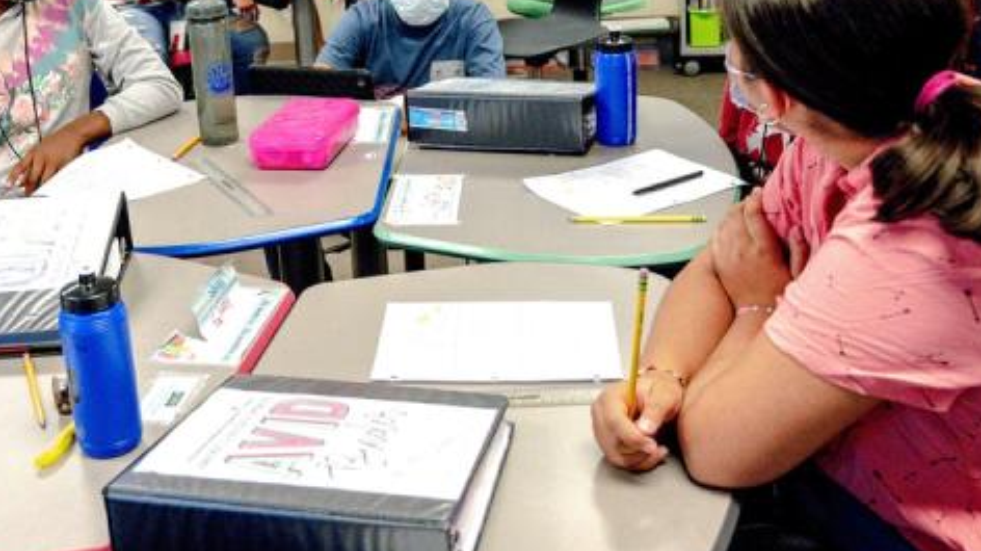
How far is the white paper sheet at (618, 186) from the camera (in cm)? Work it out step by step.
Edges: (524, 184), (738, 178)
Physical size ≈ 37.2 cm
Size in pixels = √((738 − 524)² + (184 − 178)²) = 214 px
Focal length ≈ 1160 px
Distance = focal length × physical size ÷ size in pixels = 1160 × 37.2 ÷ 214 = 201.6 cm
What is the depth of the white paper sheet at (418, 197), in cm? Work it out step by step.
Edges: (386, 200), (461, 200)
Physical size ≈ 13.0 cm
Size in pixels = 461 − 386 = 75 px
Distance = focal length × physical size ÷ size in pixels = 1160 × 13.0 ÷ 75 = 201.1 cm
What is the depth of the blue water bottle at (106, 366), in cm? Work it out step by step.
Edges: (85, 274), (114, 459)
Physical size ≈ 20.0 cm
Size in pixels = √((114 − 85)² + (459 − 274)²) = 187 px
Distance = focal length × physical size ÷ size in pixels = 1160 × 20.0 ÷ 187 = 124.1 cm
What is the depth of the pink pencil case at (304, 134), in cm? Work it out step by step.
Edges: (248, 135), (354, 134)
Physical size ≈ 19.9 cm
Size in pixels = √((354 − 248)² + (135 − 134)²) = 106 px
Distance = focal length × physical size ÷ size in pixels = 1160 × 19.9 ÷ 106 = 217.8 cm
